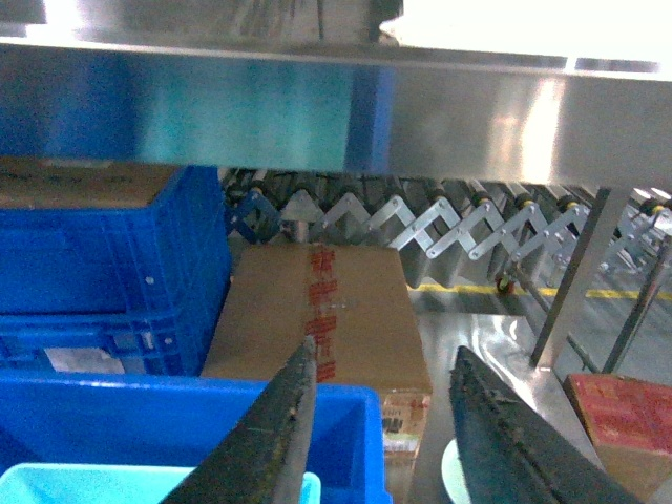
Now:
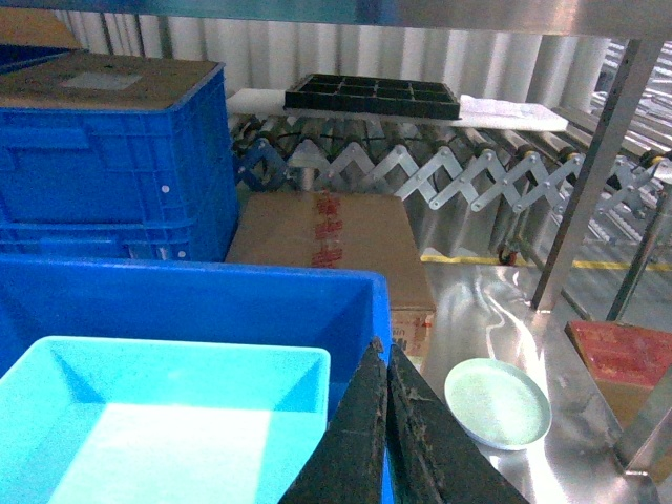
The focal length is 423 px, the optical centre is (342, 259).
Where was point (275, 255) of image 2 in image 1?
[267, 323]
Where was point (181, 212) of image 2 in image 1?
[167, 302]
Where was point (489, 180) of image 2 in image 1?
[487, 228]
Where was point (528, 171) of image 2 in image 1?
[527, 221]
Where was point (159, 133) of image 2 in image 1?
[142, 230]
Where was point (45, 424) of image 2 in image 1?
out of view
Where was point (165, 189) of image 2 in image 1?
[149, 280]
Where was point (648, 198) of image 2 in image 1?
[648, 245]
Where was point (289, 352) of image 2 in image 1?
hidden
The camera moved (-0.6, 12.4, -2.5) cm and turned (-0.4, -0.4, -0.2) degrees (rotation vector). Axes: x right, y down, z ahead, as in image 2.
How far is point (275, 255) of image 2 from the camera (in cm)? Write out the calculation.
In image 1: (267, 323)
Lens distortion: small
Corrected for the turn = (267, 323) rotated by (0.4, 0.4, 0.2) degrees = (270, 320)
Parallax in y = 320 - 255 = 65 px
Pixels from centre = 320 - 259 = 61 px
Depth = (focal length * move down - pixels from centre * move ahead) / parallax = (423 * 12.4 - 61 * (-2.5)) / 65 = (5245.2 - (-152.5)) / 65 = 5397.7 / 65 = 83.0 cm
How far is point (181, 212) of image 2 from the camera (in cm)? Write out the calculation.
In image 1: (167, 302)
Lens distortion: small
Corrected for the turn = (167, 302) rotated by (0.4, 0.4, 0.2) degrees = (170, 298)
Parallax in y = 298 - 212 = 86 px
Pixels from centre = 298 - 259 = 39 px
Depth = (focal length * move down - pixels from centre * move ahead) / parallax = (423 * 12.4 - 39 * (-2.5)) / 86 = (5245.2 - (-97.5)) / 86 = 5342.7 / 86 = 62.1 cm
